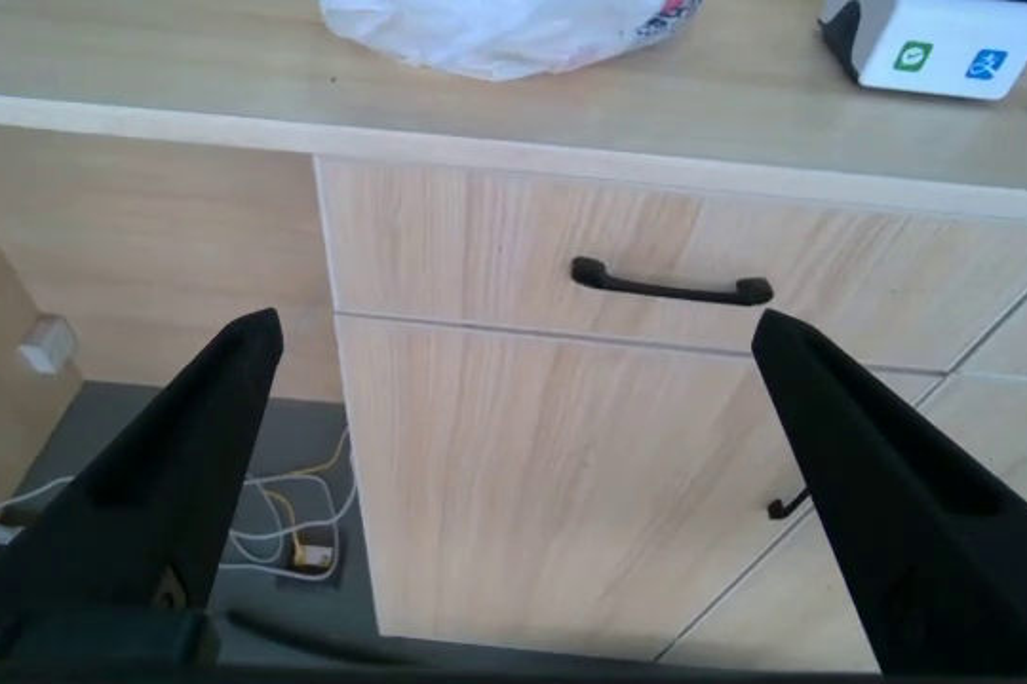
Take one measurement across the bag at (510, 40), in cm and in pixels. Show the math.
Real span ≈ 18.3 cm
Endpoints: (356, 40), (658, 40)
Span in the image = 658 − 356 = 302 px
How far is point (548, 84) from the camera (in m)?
0.372
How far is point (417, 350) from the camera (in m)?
0.464
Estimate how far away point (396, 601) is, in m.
0.863
